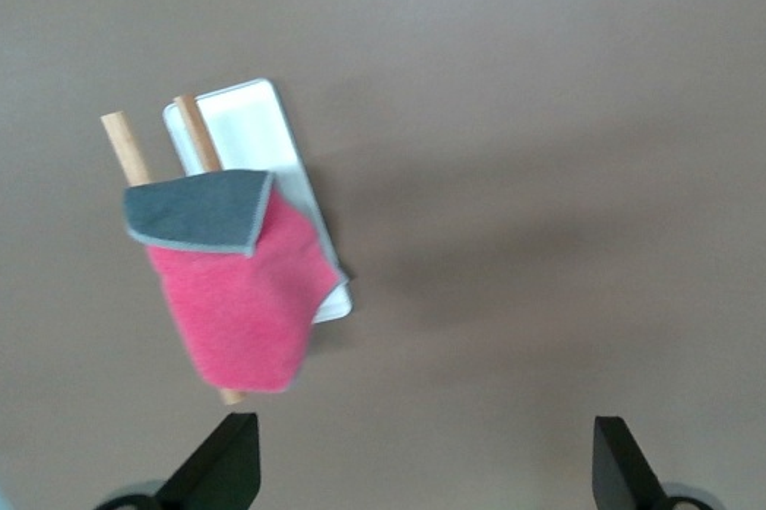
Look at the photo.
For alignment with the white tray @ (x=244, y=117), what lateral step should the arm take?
It comes to 19.0 cm to the left.
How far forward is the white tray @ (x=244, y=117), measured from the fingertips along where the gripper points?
Estimated 36.0 cm.
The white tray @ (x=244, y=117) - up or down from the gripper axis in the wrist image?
Go up.
